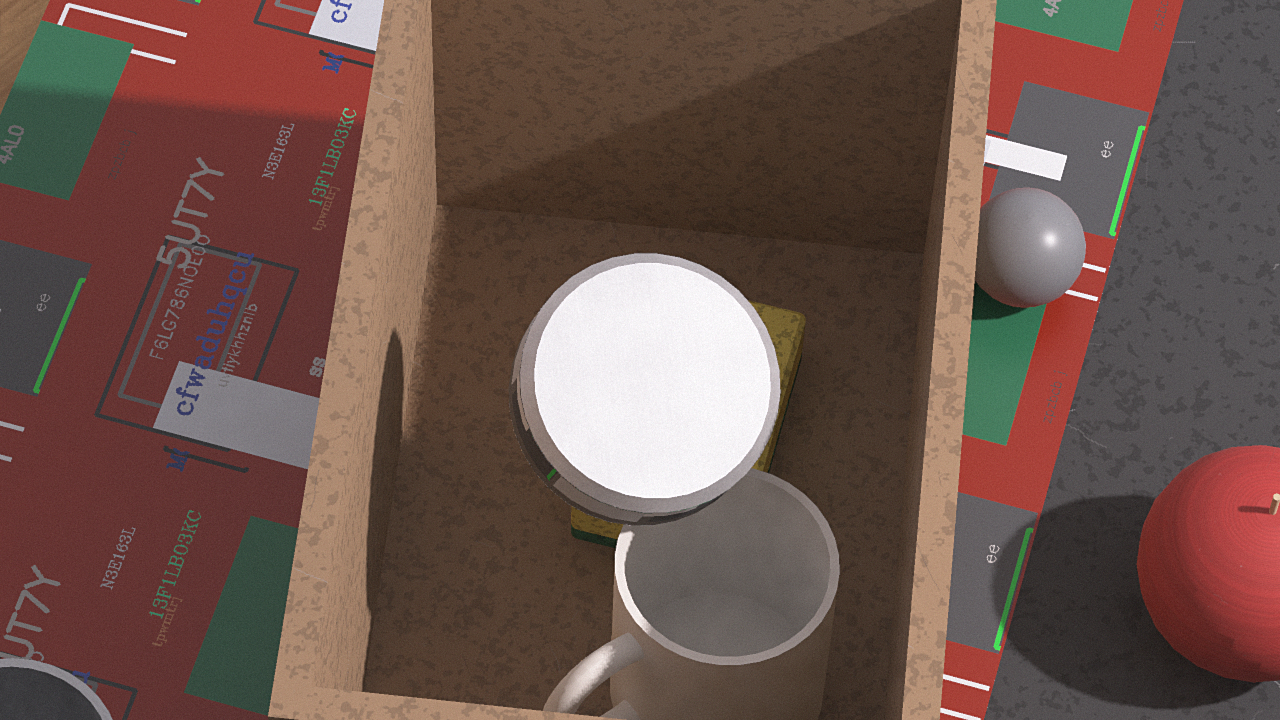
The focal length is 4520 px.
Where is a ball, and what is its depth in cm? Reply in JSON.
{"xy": [1028, 247], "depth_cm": 159.4}
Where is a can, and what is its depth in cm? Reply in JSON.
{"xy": [644, 389], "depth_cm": 144.9}
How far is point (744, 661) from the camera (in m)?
1.451
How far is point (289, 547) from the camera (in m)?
1.572
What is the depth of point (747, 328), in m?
1.458
